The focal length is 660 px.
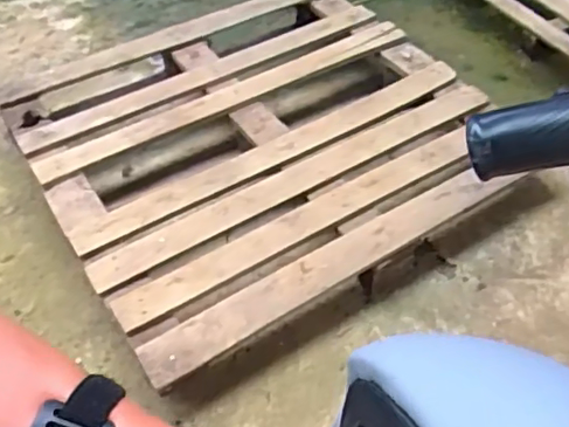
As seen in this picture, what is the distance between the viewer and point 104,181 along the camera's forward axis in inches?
69.98

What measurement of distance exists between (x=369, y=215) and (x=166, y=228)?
17.09 inches

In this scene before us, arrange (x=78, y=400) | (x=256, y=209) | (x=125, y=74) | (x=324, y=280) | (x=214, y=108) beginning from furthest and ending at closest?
(x=125, y=74) > (x=214, y=108) > (x=256, y=209) > (x=324, y=280) > (x=78, y=400)

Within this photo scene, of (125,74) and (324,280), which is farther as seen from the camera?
(125,74)

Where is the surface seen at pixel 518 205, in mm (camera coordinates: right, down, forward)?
(561, -19, 1555)

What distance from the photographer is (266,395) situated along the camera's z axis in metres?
1.296

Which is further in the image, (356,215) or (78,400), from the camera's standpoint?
(356,215)

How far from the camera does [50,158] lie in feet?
5.198

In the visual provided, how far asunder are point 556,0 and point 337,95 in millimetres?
762

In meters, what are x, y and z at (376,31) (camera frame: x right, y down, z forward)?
(0.266, -0.526, 1.873)

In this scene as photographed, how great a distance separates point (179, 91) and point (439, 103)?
68.6cm

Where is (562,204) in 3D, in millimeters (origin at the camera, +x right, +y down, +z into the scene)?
(664, -22, 1540)

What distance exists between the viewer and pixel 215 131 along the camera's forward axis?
5.795 feet

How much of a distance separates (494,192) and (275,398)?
0.628 m

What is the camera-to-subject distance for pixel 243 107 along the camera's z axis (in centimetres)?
168.0

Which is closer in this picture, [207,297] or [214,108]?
[207,297]

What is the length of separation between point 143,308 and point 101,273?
137 millimetres

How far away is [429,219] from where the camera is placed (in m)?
1.356

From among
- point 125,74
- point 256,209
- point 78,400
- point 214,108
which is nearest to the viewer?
point 78,400

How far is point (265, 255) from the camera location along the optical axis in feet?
4.357

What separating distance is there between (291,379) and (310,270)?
0.217m

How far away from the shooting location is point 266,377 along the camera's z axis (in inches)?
51.89

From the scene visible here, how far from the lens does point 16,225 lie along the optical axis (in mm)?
1684
